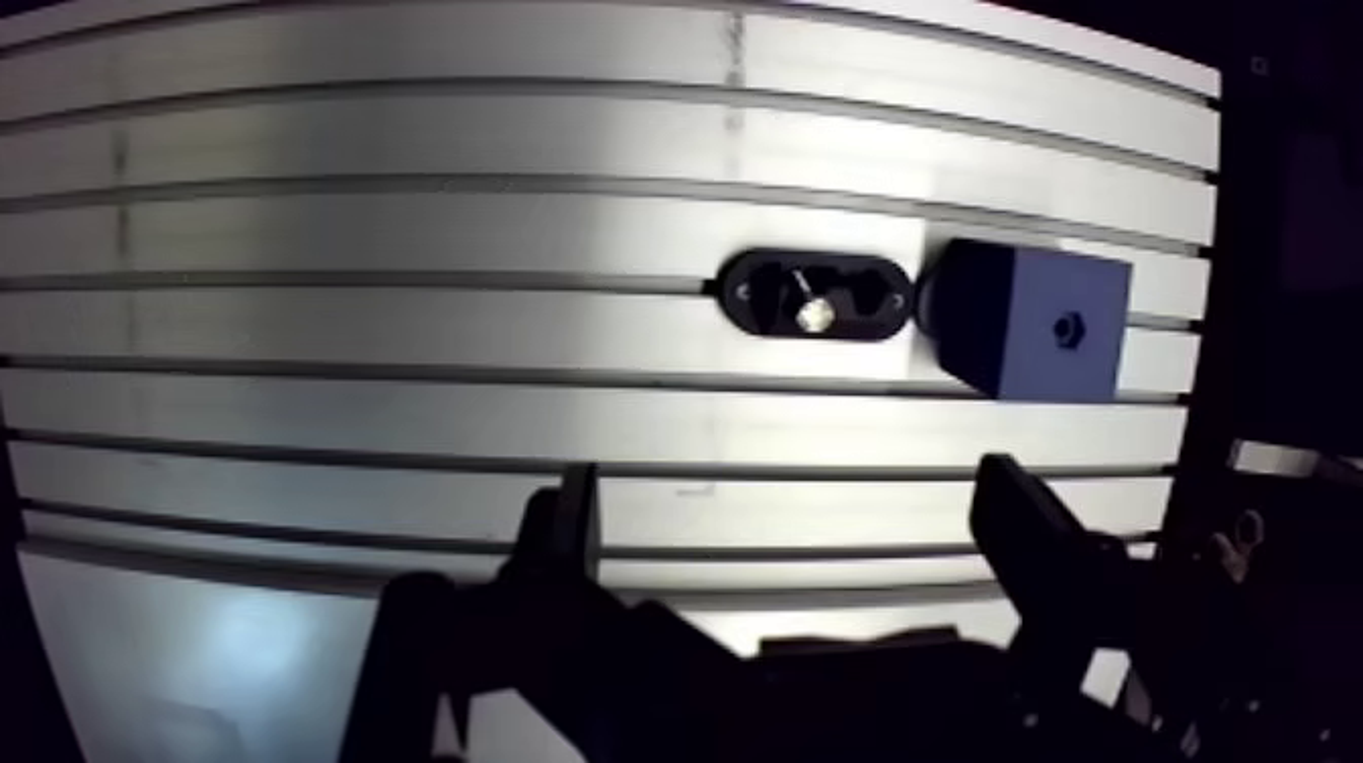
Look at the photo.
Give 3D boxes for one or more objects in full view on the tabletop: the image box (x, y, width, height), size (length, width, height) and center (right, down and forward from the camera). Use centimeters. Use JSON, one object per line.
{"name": "blue block", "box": [919, 239, 211, 163], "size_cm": [9.1, 7.2, 7.1], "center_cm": [17.7, -3.6, 38.2]}

